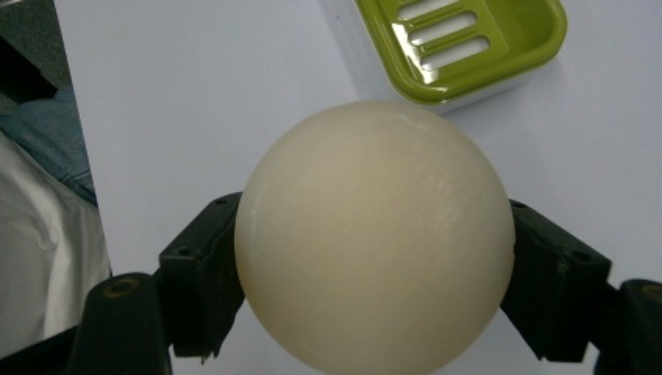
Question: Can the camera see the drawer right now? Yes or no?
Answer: No

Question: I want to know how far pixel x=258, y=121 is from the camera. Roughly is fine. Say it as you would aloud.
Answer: Eight inches

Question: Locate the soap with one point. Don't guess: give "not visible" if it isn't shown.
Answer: x=375, y=235

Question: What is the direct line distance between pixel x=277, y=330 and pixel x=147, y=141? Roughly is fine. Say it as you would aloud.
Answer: Seven inches

